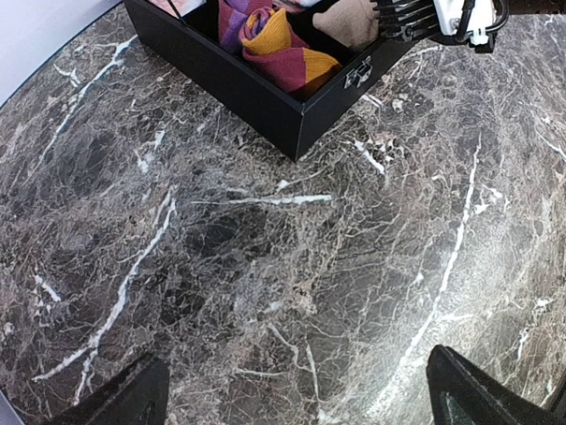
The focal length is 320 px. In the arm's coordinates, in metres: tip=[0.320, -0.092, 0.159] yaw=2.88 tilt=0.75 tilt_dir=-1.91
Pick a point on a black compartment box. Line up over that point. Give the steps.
Black compartment box: at (290, 122)
Spot straight below the gripper: (285, 336)
Gap right in the picture ≈ 0.003 m
Gap up in the picture ≈ 0.148 m
Picture right, in the arm's axes = (cos(yaw), sin(yaw)) = (cos(2.88), sin(2.88)) = (-0.966, 0.259)
Picture up, in the arm's axes = (-sin(yaw), cos(yaw)) = (-0.259, -0.966)
Move = gap right × picture right + gap up × picture up = 0.003 × (-0.966, 0.259) + 0.148 × (-0.259, -0.966) = (-0.041, -0.142) m
Goal = tip + move = (0.320, -0.092) + (-0.041, -0.142) = (0.279, -0.234) m
Distance to move = √((-0.041)² + (-0.142)²) = 0.148 m
Lined up to begin with (within 0.02 m)? 0.148 ≥ 0.02, so no
